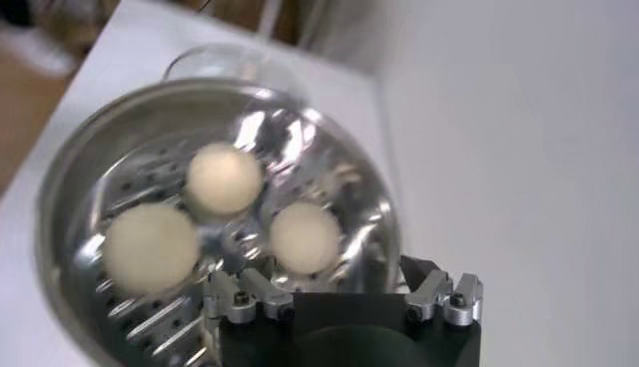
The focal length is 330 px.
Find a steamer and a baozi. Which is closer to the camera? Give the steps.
Steamer: pixel (70, 190), depth ≈ 25.6 cm
Baozi: pixel (224, 178), depth ≈ 32.9 cm
Depths: 25.6 < 32.9
Answer: steamer
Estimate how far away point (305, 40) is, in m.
1.832
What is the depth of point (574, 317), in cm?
34.2
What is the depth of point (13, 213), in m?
0.404
